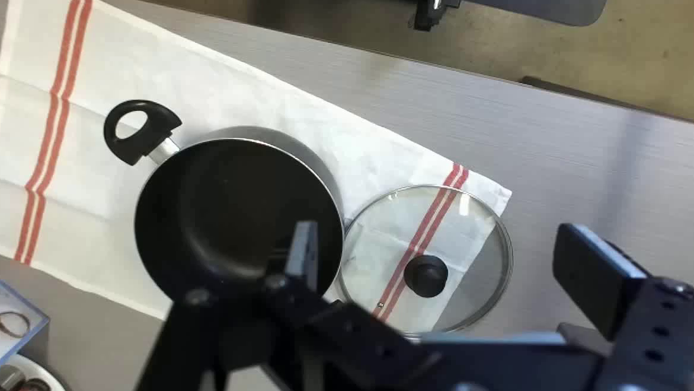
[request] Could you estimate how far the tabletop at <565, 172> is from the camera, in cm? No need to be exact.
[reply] 57 cm, roughly.
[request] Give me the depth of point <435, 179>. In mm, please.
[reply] 583 mm from the camera.
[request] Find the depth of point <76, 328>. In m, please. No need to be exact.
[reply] 0.71 m or so.
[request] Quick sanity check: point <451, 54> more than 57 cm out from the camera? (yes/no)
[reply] Yes
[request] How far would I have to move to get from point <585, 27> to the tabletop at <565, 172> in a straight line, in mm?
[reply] About 982 mm apart.
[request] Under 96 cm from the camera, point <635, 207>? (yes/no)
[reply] Yes
